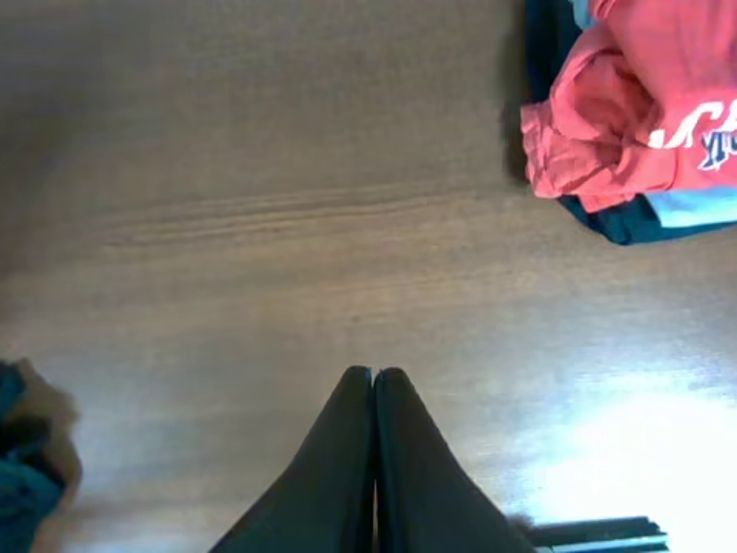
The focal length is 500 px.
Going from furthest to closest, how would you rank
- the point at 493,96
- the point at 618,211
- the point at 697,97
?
1. the point at 493,96
2. the point at 618,211
3. the point at 697,97

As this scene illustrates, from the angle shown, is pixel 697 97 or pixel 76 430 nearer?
pixel 697 97

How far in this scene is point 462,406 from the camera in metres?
0.470

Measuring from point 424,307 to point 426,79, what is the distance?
0.227m

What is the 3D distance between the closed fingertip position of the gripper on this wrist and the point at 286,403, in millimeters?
409

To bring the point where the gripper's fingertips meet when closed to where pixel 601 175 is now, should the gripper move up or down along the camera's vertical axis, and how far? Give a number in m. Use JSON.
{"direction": "up", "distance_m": 0.117}

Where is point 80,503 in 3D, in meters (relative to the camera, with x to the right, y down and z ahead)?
(-0.288, 0.227, 0.499)

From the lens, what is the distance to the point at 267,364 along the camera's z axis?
1.608 feet

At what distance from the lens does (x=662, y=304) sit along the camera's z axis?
45.9 centimetres

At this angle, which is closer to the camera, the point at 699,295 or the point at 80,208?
the point at 699,295

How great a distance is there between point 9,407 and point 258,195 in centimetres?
33.7

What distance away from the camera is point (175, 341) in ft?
1.642

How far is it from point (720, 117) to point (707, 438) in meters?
0.287

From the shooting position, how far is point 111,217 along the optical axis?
0.515m

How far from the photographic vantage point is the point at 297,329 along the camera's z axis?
49.0 centimetres

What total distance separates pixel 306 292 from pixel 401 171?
0.497 feet

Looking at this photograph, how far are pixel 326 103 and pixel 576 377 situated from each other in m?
0.359

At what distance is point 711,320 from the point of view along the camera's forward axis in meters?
0.453

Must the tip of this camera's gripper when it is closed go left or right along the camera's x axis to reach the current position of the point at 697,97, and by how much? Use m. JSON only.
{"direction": "right", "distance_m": 0.224}

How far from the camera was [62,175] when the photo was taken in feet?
1.714

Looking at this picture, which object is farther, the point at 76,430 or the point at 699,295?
the point at 76,430

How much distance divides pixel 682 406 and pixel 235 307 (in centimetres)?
43.1

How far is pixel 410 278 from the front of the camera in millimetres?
483

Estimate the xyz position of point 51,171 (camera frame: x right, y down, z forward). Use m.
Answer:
(-0.334, -0.111, 0.524)

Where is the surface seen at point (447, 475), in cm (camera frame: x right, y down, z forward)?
(1.0, 2.4, 6.1)

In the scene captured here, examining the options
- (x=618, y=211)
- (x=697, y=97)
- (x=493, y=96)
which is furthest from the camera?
(x=493, y=96)

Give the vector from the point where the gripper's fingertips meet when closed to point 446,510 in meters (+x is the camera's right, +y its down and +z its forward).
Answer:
(0.008, -0.009, -0.040)
